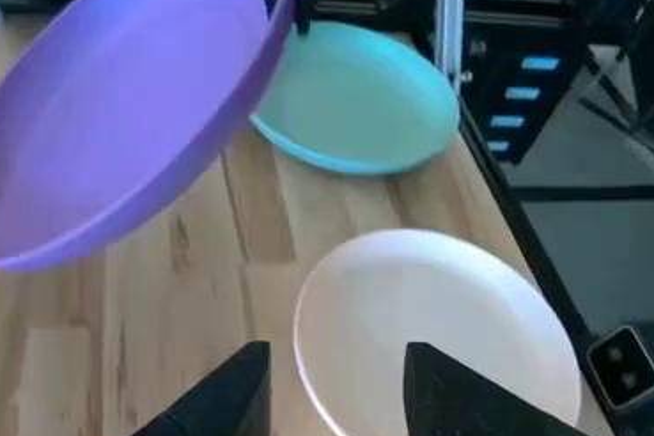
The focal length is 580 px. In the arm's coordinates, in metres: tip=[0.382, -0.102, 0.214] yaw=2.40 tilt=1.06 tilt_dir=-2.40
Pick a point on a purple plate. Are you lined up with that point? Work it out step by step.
Purple plate: pixel (124, 96)
Spot straight below the gripper: below the picture
Offset right in the picture ~ -0.082 m
Offset up in the picture ~ 0.187 m
Picture right, in the arm's axes = (cos(yaw), sin(yaw)) = (cos(2.40), sin(2.40)) = (-0.737, 0.675)
Picture up, in the arm's axes = (-sin(yaw), cos(yaw)) = (-0.675, -0.737)
Move = offset right * picture right + offset up * picture up = -0.082 * (-0.737, 0.675) + 0.187 * (-0.675, -0.737) = (-0.066, -0.193) m
Goal = tip + move = (0.382, -0.102) + (-0.066, -0.193) = (0.316, -0.295) m
Distance to move = sqrt((-0.066)**2 + (-0.193)**2) = 0.204 m
Lined up (within 0.02 m)? 0.204 >= 0.02, so no
